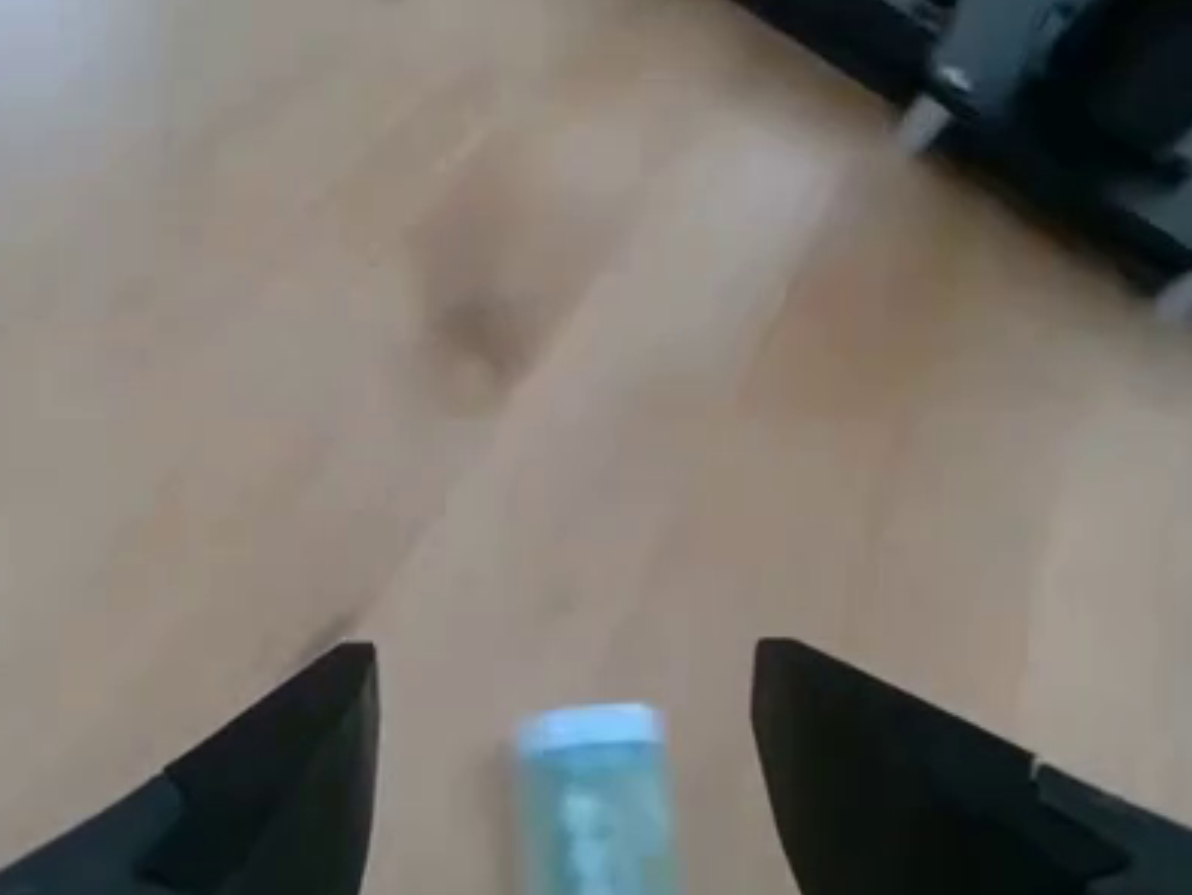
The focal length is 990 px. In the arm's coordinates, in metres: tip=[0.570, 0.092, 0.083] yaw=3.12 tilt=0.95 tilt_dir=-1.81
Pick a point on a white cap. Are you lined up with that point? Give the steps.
White cap: pixel (611, 723)
Going straight down, the gripper lands at: (414, 862)
Offset right in the image ≈ 0.036 m
Offset up in the image ≈ 0.027 m
Image right, in the arm's axes = (cos(yaw), sin(yaw)) = (cos(3.12), sin(3.12)) = (-1.000, 0.022)
Image up, in the arm's axes = (-sin(yaw), cos(yaw)) = (-0.022, -1.000)
Move = offset right × image right + offset up × image up = 0.036 × (-1.000, 0.022) + 0.027 × (-0.022, -1.000) = (-0.037, -0.026) m
Goal = tip + move = (0.570, 0.092) + (-0.037, -0.026) = (0.533, 0.066) m
Length of the move = √((-0.037)² + (-0.026)²) = 0.045 m
Lined up (within 0.02 m)? 0.045 ≥ 0.02, so no
